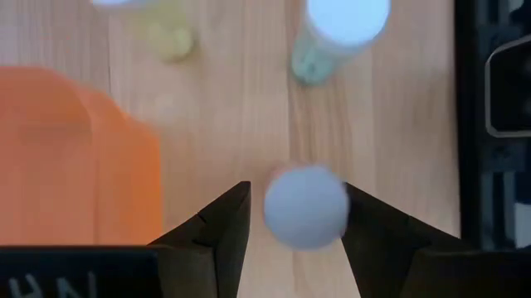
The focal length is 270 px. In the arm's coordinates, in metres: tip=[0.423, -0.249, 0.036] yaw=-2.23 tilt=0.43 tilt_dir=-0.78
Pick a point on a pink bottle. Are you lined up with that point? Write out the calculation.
Pink bottle: at (306, 208)
Going straight down, the gripper lands at: (292, 198)
Gap right in the image ~ 0.002 m
Gap up in the image ~ -0.001 m
Image right, in the arm's axes = (cos(yaw), sin(yaw)) = (cos(-2.23), sin(-2.23)) = (-0.612, -0.790)
Image up, in the arm's axes = (-sin(yaw), cos(yaw)) = (0.790, -0.612)
Move = gap right * image right + gap up * image up = 0.002 * (-0.612, -0.790) + (-0.001) * (0.790, -0.612) = (-0.002, -0.001) m
New position = tip + move = (0.423, -0.249) + (-0.002, -0.001) = (0.421, -0.250) m
Length of the move = sqrt((-0.002)**2 + (-0.001)**2) = 0.002 m
Lined up (within 0.02 m)? 0.002 < 0.02, so yes
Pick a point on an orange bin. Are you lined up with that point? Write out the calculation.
Orange bin: at (75, 157)
Going straight down, the gripper lands at: (292, 198)
Gap right in the image ~ -0.111 m
Gap up in the image ~ 0.019 m
Image right, in the arm's axes = (cos(yaw), sin(yaw)) = (cos(-2.23), sin(-2.23)) = (-0.612, -0.790)
Image up, in the arm's axes = (-sin(yaw), cos(yaw)) = (0.790, -0.612)
Move = gap right * image right + gap up * image up = -0.111 * (-0.612, -0.790) + 0.019 * (0.790, -0.612) = (0.083, 0.076) m
New position = tip + move = (0.423, -0.249) + (0.083, 0.076) = (0.506, -0.173) m
Length of the move = sqrt(0.083**2 + 0.076**2) = 0.113 m
Lined up (within 0.02 m)? 0.113 >= 0.02, so no
